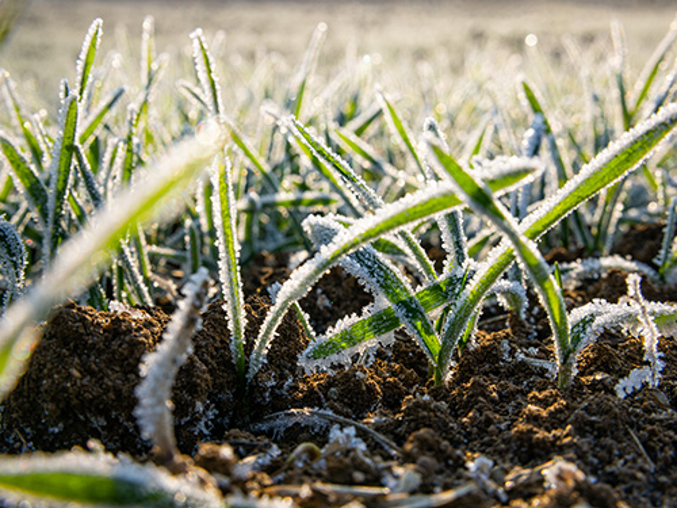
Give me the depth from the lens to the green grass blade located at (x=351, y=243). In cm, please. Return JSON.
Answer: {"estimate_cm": 17.3}
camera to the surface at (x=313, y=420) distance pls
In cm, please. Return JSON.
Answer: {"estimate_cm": 18.9}
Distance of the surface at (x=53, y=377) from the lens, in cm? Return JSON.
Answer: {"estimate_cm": 18.1}
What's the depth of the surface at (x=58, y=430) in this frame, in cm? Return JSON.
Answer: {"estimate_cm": 18.0}
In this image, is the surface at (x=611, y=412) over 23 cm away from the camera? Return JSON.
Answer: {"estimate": false}
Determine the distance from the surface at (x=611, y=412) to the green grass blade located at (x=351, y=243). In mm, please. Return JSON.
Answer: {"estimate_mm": 60}
